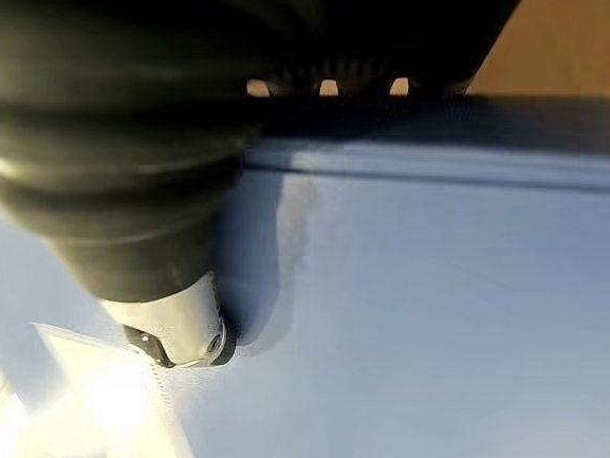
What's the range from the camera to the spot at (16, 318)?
approximately 14.9 cm
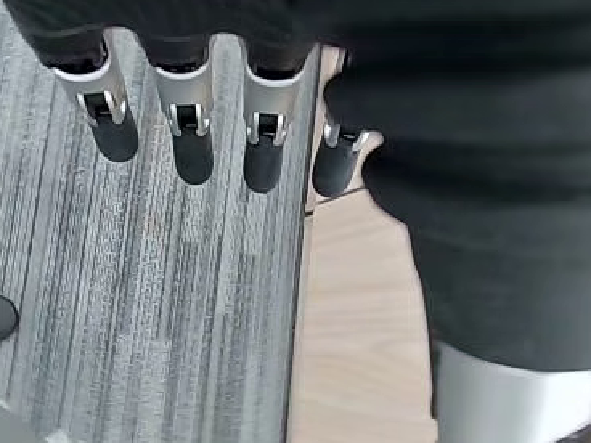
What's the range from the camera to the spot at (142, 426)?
approximately 58.6 cm
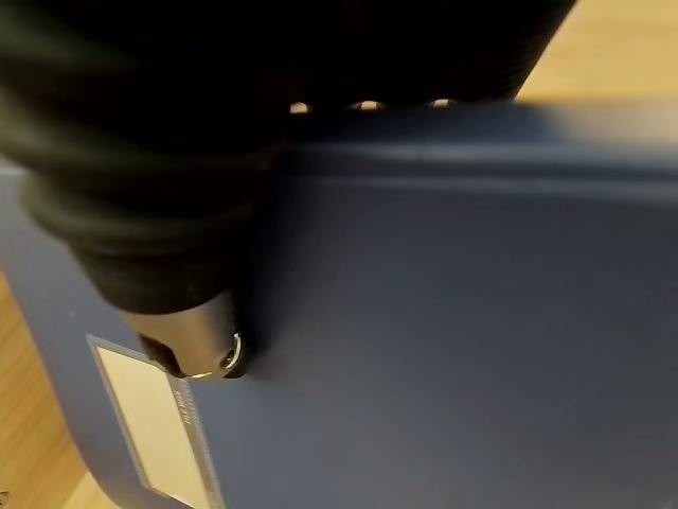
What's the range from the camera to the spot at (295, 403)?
approximately 12.3 cm
